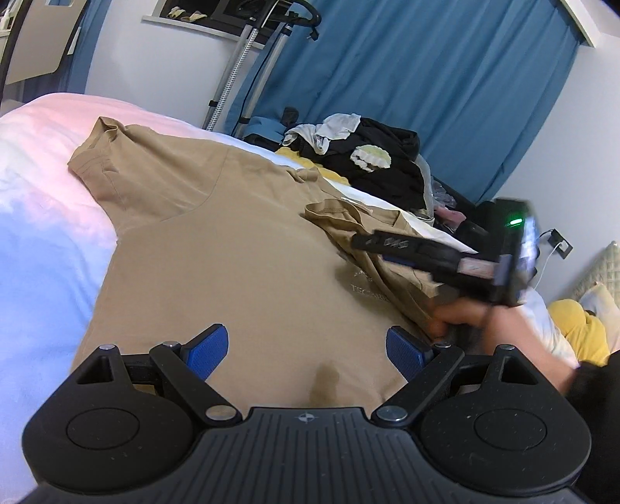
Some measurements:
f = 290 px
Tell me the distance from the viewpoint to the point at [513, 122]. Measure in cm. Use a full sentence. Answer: The point at [513, 122] has a depth from the camera of 137.1 centimeters.
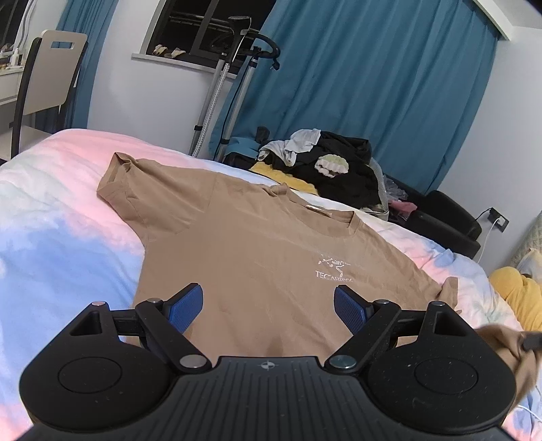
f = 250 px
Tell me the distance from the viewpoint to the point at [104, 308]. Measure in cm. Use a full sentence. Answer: The point at [104, 308] has a depth from the camera of 8.2 centimeters.
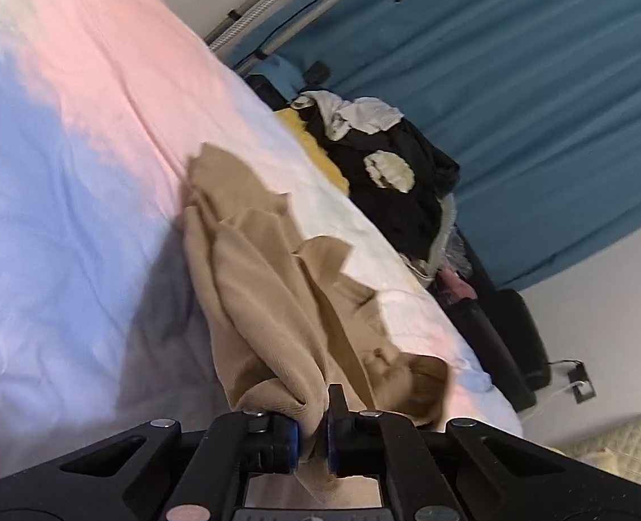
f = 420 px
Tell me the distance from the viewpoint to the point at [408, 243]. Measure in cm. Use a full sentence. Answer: The point at [408, 243] has a depth from the camera of 134.3 centimeters.
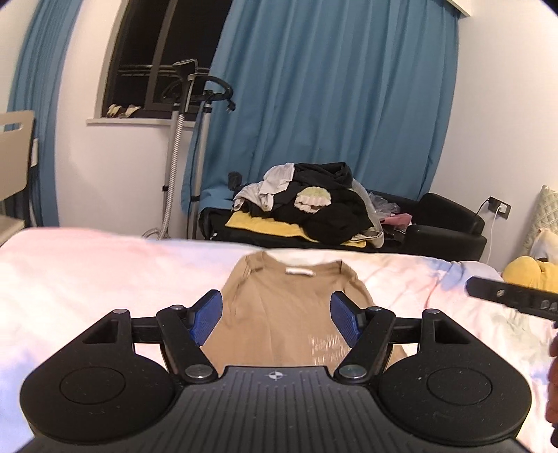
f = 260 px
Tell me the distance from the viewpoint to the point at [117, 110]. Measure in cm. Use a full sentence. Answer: The point at [117, 110] has a depth from the camera of 126.0 centimeters.
